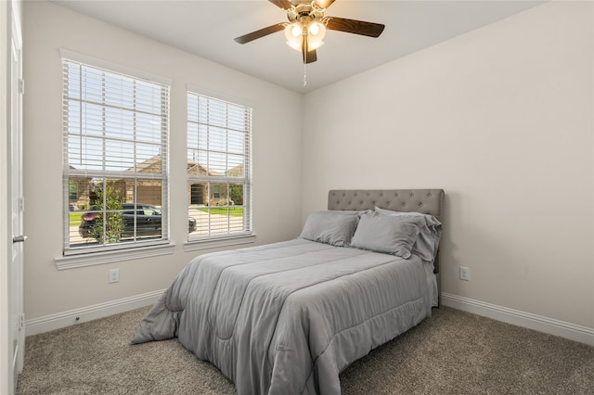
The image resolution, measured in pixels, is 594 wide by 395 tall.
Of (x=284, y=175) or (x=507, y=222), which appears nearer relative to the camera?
(x=507, y=222)

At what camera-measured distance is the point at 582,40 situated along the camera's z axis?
2.37m

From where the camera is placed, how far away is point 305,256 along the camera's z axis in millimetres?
2566

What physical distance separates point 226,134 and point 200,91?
0.60 m

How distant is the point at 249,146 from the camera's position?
4.06m

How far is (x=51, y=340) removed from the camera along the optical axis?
7.73 ft

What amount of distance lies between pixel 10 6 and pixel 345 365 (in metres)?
2.45

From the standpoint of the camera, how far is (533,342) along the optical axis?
2365mm

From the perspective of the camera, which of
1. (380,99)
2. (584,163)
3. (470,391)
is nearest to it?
(470,391)

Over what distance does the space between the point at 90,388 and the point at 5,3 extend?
203 centimetres

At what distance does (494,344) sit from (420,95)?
2.47m

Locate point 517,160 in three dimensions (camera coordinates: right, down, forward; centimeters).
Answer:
(196, -33, 269)

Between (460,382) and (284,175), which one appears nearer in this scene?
(460,382)

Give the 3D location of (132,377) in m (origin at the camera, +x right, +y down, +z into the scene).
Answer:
(-1.03, 1.13, 1.90)

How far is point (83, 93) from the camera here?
108 inches

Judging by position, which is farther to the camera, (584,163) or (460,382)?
(584,163)

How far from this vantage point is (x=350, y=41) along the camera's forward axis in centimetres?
312

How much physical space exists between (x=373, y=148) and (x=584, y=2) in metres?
2.11

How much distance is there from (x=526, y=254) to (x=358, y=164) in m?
1.99

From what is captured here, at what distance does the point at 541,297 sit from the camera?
258cm

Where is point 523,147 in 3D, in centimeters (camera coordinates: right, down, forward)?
(198, -43, 265)

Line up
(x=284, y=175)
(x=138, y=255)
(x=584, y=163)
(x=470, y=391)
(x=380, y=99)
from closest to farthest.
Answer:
(x=470, y=391) → (x=584, y=163) → (x=138, y=255) → (x=380, y=99) → (x=284, y=175)

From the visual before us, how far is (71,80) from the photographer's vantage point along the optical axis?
106 inches
